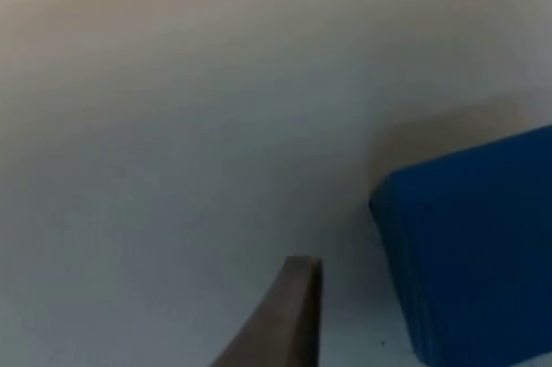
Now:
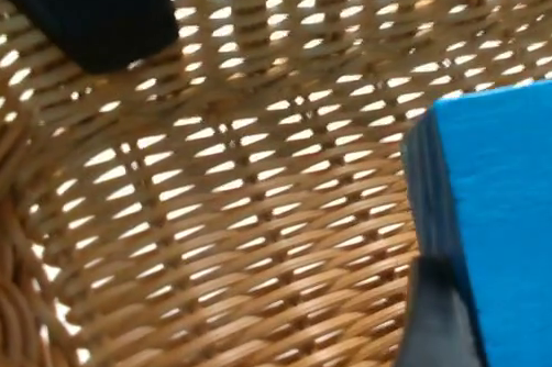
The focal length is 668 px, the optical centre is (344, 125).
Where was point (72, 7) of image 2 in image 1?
out of view
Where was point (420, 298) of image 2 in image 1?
on the gripper
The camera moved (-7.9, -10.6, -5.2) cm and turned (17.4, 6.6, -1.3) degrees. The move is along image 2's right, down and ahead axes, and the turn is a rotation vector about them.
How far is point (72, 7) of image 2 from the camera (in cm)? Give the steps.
Same point in image 1: out of view, so can't triangulate
Estimated depth: about 14.1 cm
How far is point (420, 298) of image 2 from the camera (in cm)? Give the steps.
Same point in image 1: it moves with the camera, so can't triangulate
Estimated depth: about 9.8 cm
